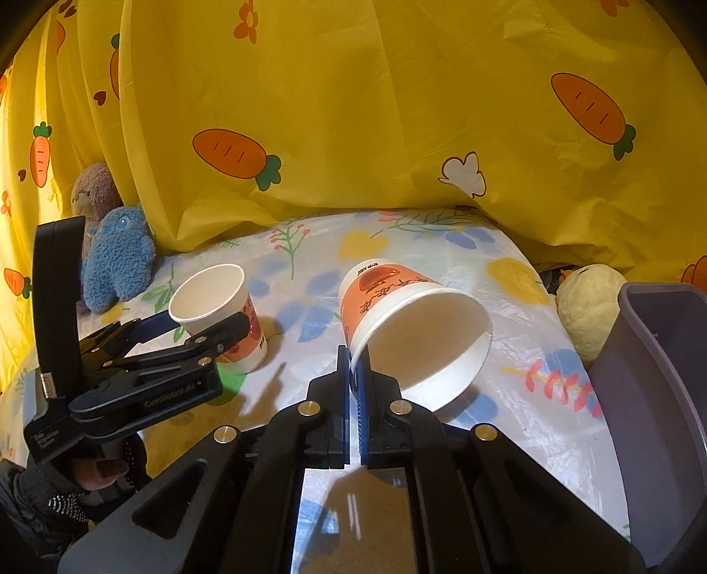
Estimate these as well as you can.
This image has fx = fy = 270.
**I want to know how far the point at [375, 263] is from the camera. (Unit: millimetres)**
About 160 millimetres.

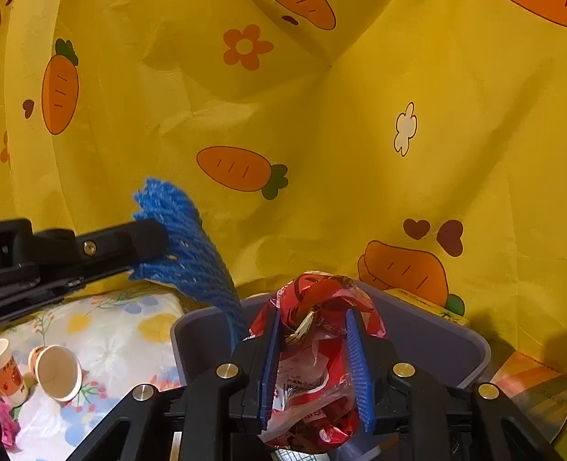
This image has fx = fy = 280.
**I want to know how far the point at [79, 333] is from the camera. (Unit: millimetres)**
About 353 millimetres.

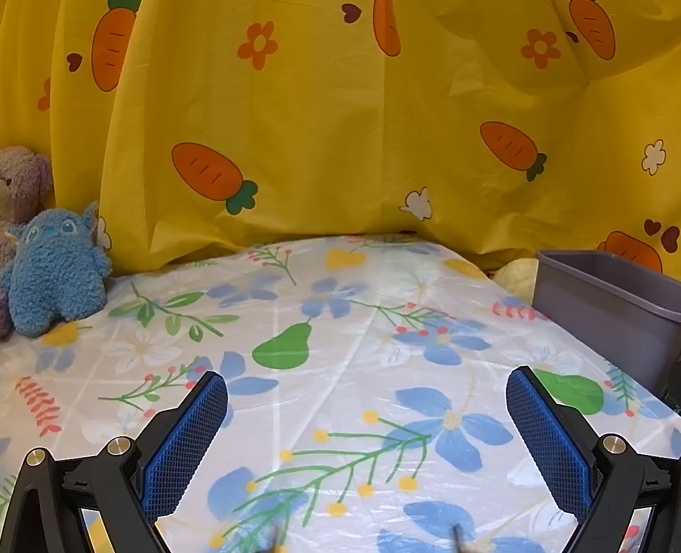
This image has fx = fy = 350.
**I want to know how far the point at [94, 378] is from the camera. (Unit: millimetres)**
About 288 millimetres.

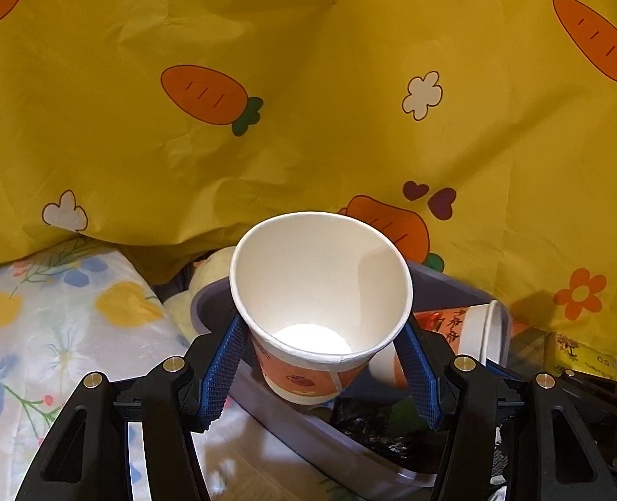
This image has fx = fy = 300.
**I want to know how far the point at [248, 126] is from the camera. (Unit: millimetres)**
About 419 millimetres.

